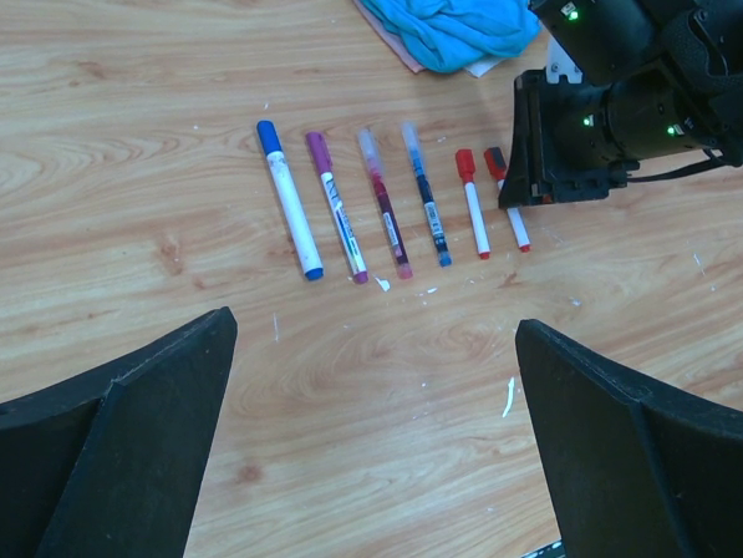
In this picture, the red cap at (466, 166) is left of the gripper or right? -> Right
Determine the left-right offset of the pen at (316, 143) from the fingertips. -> 5.7 centimetres to the left
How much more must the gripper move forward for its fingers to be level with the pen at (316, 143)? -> 26.7 centimetres
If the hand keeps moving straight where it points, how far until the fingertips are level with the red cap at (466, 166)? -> 27.6 centimetres
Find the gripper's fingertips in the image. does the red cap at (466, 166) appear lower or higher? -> Higher
